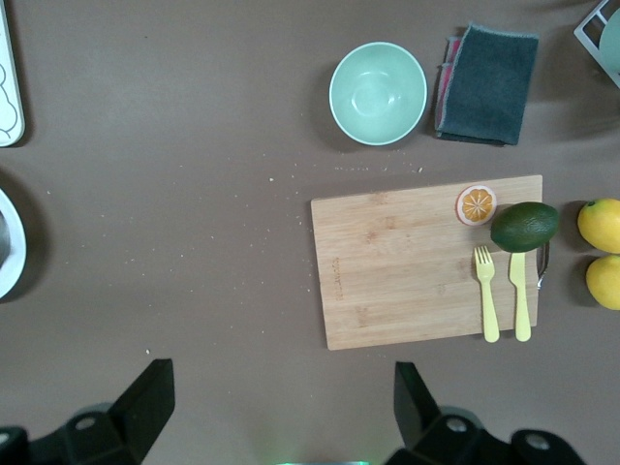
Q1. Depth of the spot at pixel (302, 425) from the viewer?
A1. The depth is 630 millimeters.

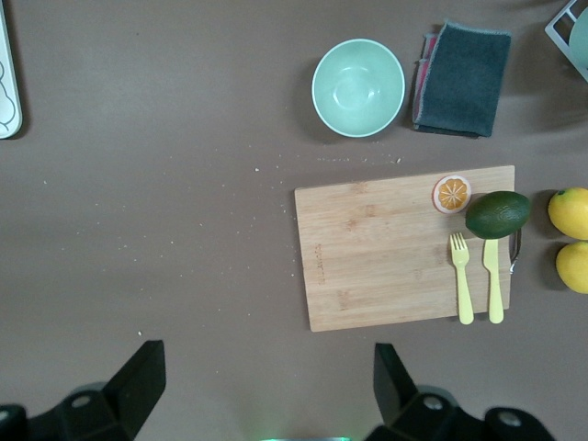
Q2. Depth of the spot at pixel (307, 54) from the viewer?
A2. The depth is 494 millimeters.

